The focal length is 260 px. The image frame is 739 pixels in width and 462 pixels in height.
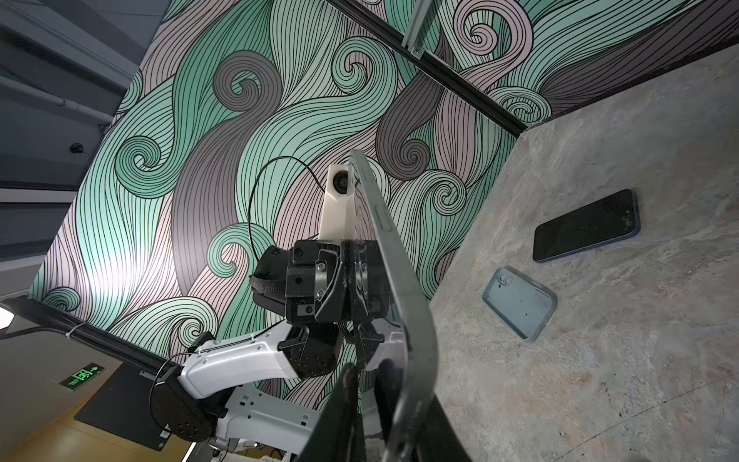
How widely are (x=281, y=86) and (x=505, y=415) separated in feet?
2.640

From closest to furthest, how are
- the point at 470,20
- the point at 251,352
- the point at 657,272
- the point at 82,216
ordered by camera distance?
the point at 657,272 < the point at 251,352 < the point at 470,20 < the point at 82,216

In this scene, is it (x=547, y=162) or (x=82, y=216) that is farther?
(x=82, y=216)

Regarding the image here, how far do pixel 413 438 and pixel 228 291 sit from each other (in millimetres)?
788

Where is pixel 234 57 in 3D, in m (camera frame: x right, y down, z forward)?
(-0.374, -0.409, 0.666)

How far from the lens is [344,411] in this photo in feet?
0.236

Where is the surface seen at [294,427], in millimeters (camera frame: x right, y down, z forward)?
(-139, 303, 419)

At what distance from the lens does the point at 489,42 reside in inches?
22.86

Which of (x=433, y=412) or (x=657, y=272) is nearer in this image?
(x=433, y=412)

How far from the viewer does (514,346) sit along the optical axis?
40.4cm

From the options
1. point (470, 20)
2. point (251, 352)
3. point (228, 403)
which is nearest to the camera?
point (251, 352)

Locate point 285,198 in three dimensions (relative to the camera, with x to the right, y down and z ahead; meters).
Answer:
(-0.259, -0.075, 0.714)

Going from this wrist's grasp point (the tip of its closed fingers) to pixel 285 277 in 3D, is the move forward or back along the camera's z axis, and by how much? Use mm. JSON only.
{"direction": "forward", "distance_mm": 197}

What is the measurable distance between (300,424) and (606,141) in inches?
26.37

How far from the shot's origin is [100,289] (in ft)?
2.204

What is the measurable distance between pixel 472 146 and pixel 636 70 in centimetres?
36.3

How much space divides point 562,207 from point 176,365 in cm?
66.2

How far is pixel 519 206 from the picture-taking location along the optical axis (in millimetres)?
570

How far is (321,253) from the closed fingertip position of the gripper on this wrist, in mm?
143

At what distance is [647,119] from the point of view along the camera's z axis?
1.252 feet

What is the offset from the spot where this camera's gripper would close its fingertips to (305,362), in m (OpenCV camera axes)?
(-0.093, 0.109, 0.233)

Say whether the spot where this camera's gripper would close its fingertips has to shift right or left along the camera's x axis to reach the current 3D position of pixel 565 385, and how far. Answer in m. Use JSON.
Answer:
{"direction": "right", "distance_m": 0.222}

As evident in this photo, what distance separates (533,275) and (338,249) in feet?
1.257

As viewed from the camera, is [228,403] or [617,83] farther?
[617,83]

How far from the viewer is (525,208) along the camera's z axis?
55.1cm

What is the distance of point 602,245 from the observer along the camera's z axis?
1.158 ft

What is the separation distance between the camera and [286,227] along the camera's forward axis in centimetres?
72.3
